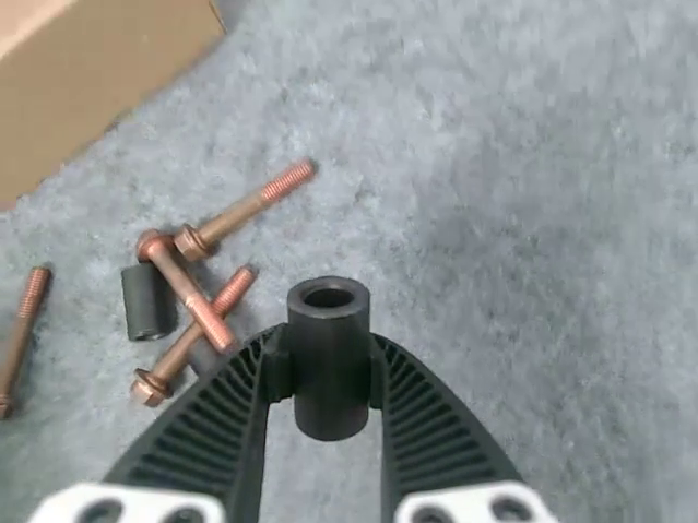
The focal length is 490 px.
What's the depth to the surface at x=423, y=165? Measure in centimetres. 23.8
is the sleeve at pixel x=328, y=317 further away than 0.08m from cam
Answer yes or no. yes
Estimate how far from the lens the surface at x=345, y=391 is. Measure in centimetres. 12.1
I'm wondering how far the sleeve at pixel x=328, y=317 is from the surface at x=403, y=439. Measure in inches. 1.3
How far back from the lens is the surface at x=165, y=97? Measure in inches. 10.9
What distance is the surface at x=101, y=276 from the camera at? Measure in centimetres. 25.7
